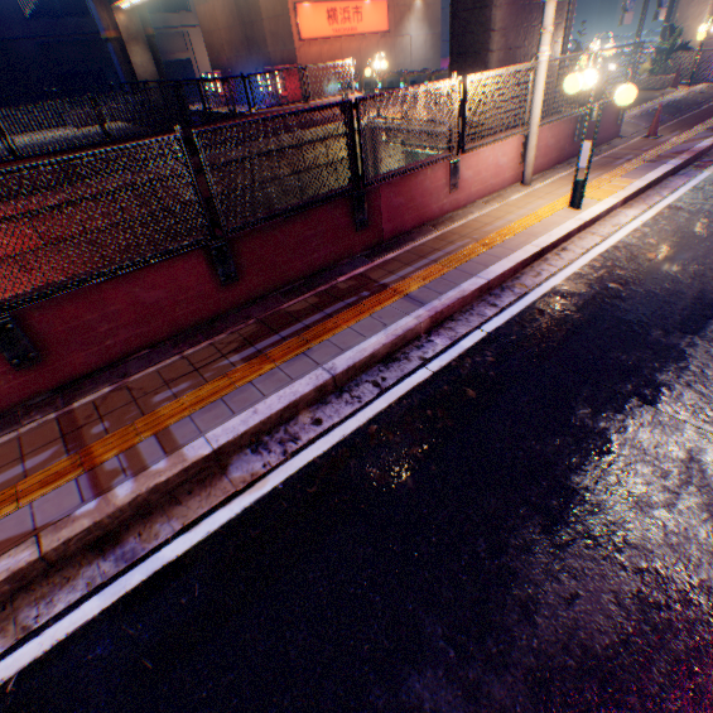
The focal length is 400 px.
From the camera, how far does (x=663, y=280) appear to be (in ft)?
18.0

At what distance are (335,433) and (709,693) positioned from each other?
9.84ft

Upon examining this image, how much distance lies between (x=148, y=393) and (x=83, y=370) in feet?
3.10

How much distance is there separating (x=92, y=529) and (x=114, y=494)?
0.94 feet

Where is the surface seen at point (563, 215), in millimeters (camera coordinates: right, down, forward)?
(3777, -2591, 7163)

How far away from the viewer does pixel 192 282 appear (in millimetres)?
5112

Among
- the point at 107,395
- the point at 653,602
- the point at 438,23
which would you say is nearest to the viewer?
the point at 653,602

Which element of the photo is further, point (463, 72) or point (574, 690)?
point (463, 72)

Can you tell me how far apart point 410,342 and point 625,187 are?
652 cm

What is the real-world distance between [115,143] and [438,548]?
15.0 metres

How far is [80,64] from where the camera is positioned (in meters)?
34.9

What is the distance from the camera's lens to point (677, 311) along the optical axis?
493 cm

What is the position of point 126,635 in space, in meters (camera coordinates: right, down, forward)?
(-1.54, 1.87, 2.84)

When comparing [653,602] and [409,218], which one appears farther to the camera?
[409,218]

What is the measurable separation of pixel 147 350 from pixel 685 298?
6915mm

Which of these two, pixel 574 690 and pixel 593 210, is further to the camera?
pixel 593 210

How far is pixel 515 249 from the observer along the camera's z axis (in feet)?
20.6

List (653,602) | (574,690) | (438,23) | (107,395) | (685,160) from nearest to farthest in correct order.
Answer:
(574,690) < (653,602) < (107,395) < (685,160) < (438,23)

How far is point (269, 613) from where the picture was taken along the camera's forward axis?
283 cm

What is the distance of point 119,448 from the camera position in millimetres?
3896

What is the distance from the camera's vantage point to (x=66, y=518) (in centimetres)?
337

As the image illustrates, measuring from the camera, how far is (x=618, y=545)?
9.48ft

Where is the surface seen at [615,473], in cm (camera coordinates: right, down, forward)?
(214, 96, 332)
